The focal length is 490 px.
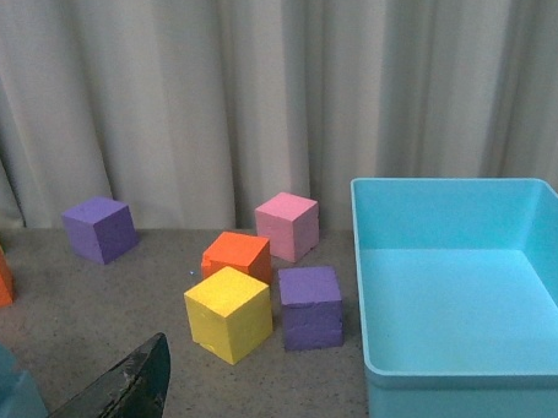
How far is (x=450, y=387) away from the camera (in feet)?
1.032

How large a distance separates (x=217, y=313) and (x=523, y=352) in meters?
0.298

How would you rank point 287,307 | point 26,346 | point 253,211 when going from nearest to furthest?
1. point 287,307
2. point 26,346
3. point 253,211

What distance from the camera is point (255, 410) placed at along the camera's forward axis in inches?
16.36

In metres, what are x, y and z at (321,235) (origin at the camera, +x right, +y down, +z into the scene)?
(0.061, 0.038, 0.684)

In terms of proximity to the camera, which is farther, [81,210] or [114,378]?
[81,210]

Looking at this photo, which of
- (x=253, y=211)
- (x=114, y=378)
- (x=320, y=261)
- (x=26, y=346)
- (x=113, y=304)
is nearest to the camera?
(x=114, y=378)

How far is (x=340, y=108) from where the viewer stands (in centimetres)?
66.2

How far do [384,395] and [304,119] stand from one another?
1.328ft

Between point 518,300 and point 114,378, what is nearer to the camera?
point 114,378

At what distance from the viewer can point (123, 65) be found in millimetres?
631

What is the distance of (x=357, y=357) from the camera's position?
1.519 ft

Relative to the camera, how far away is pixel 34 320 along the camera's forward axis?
21.59 inches

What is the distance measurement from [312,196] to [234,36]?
0.245 m

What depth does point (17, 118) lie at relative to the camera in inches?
25.09

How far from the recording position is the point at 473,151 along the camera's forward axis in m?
0.637

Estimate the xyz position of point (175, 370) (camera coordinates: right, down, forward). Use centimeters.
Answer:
(-9.8, 15.4, 46.5)

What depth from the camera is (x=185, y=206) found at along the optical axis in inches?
27.64

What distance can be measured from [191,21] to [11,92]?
236 millimetres

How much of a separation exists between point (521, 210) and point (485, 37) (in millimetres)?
216

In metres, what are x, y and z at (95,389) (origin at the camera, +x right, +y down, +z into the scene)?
(-0.030, 0.030, 0.081)

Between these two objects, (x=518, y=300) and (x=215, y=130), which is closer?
(x=518, y=300)
